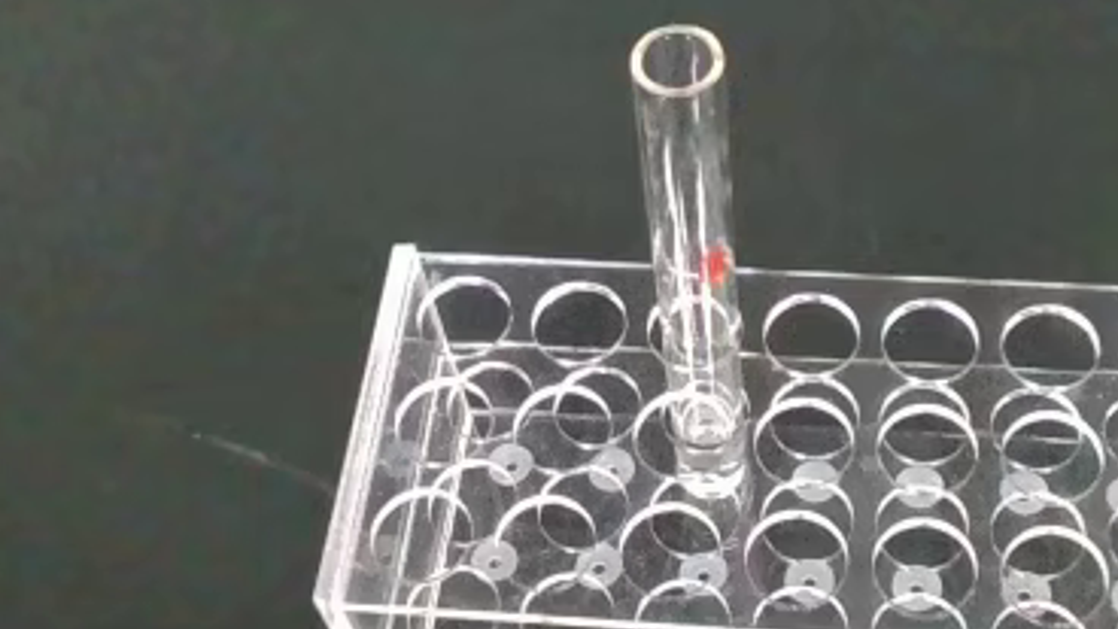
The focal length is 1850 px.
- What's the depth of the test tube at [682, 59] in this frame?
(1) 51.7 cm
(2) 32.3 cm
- (2) 32.3 cm
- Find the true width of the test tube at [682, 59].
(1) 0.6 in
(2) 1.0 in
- (1) 0.6 in
